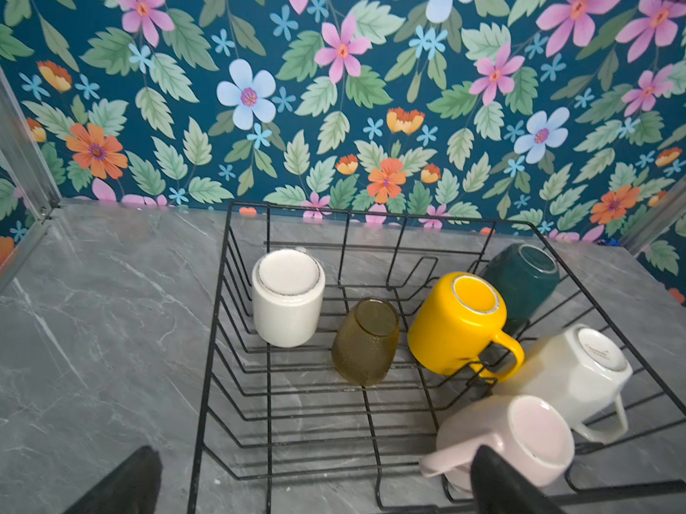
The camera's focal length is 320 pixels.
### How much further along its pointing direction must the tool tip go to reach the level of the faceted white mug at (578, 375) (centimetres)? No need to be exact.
Roughly 16 cm ahead of the tips.

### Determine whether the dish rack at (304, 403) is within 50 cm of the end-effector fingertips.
Yes.

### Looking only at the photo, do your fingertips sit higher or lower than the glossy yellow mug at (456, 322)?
In the photo, the fingertips appear lower than the glossy yellow mug at (456, 322).

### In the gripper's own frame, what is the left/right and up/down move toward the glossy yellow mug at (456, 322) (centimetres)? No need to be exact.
It's 14 cm to the right and 10 cm down in the gripper's frame.

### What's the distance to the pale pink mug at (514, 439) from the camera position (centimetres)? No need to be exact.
It's about 24 cm away.

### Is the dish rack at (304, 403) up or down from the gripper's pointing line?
For pointing at the dish rack at (304, 403), the required vertical shift in gripper coordinates is down.

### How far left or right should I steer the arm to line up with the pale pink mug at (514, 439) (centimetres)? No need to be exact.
Around 15 cm to the right.

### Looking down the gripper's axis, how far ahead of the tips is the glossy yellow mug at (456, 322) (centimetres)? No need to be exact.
Approximately 22 cm.

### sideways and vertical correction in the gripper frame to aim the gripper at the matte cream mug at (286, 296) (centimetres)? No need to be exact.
Aligning the claw with the matte cream mug at (286, 296) in the gripper frame takes 4 cm to the left and 7 cm down.

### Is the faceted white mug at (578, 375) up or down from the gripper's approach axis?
You'd move down.

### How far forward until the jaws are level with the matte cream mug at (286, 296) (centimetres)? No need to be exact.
23 cm in the pointing direction.

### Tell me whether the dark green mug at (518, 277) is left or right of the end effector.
Hmm, right.

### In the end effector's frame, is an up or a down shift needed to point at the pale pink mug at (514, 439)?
To aim directly at the pale pink mug at (514, 439), the end effector must shift, in its own frame, down.

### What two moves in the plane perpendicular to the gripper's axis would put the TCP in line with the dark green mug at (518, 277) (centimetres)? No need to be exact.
The sideways and vertical offset from the gripper's axis to the dark green mug at (518, 277) is 24 cm to the right and 8 cm down.

